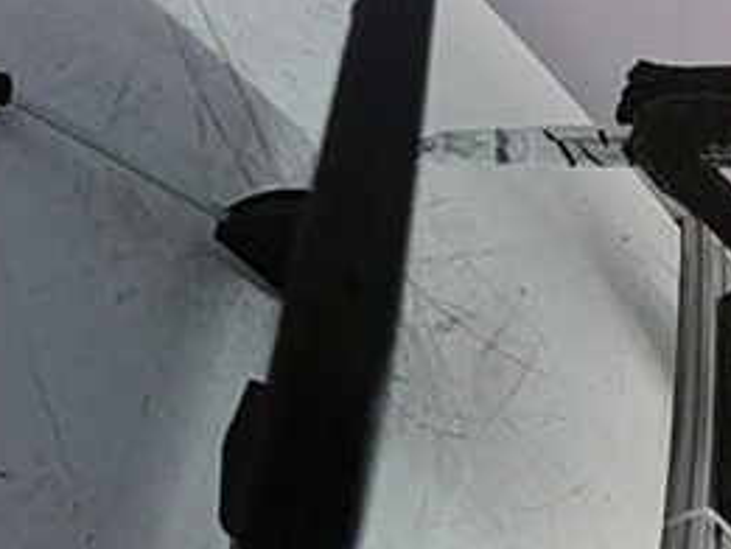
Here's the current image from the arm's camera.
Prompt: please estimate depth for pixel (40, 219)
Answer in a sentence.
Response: In this image, the depth of pixel (40, 219) is roughly 28.1 centimeters.

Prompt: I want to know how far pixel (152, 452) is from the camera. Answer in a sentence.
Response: The distance between the camera and pixel (152, 452) comes out to 27.0 centimeters.

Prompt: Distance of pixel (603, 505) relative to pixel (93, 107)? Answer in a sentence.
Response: Measured in 3D, the distance from pixel (93, 107) to pixel (603, 505) is 28.4 centimeters.

